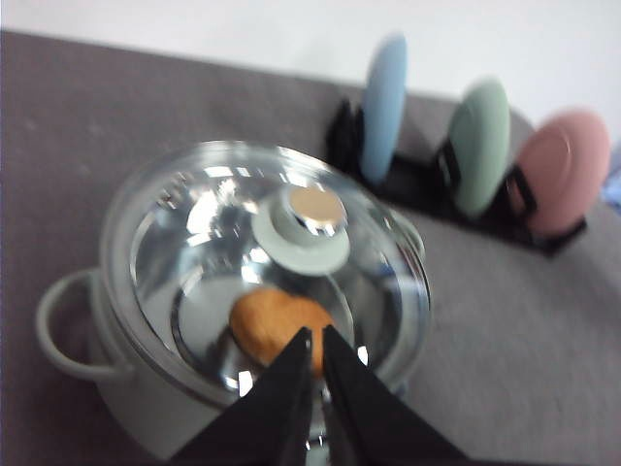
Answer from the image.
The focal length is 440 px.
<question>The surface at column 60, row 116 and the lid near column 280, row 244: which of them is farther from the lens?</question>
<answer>The surface at column 60, row 116.</answer>
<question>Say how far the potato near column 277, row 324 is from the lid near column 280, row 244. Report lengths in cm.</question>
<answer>7.5 cm.</answer>
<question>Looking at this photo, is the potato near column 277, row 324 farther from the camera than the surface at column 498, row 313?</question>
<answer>No.</answer>
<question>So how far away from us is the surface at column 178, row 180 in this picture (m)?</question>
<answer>0.340 m.</answer>
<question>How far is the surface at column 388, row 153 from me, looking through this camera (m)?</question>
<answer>0.564 m.</answer>
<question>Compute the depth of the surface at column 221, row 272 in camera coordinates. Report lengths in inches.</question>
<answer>16.4 in.</answer>
